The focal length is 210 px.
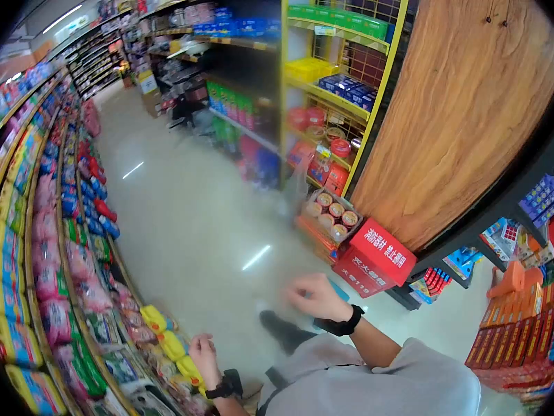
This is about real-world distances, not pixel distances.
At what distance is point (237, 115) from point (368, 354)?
1639mm

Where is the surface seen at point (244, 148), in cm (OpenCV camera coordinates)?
(-27.2, -50.2, 173.5)

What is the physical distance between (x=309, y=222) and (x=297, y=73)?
84.7 centimetres

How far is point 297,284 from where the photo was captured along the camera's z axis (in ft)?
1.151

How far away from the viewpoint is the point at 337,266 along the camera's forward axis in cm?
131.6

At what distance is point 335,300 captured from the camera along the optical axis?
0.334m

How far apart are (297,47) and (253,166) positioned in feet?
3.528

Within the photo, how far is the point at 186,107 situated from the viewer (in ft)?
6.728

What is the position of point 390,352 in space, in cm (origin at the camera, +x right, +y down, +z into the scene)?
(23.3, 30.3, 32.1)

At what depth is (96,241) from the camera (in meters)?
1.295

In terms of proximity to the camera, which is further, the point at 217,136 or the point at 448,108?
the point at 217,136

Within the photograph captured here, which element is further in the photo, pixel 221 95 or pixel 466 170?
pixel 221 95

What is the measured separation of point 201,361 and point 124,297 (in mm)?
1171

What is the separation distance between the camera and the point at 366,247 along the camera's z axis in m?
1.004

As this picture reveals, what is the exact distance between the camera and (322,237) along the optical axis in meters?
1.231

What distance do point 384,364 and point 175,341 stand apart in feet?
3.861

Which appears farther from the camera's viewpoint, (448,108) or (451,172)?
(451,172)

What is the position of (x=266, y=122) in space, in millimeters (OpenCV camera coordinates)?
(-74, -558, 1317)

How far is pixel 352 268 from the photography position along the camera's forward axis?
3.914 feet

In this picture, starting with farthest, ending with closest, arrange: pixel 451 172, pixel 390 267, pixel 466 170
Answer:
pixel 390 267 → pixel 451 172 → pixel 466 170

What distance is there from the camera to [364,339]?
0.349m

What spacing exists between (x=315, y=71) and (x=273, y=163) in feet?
2.567

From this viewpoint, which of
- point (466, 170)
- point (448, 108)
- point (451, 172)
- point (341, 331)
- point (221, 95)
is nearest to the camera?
point (341, 331)
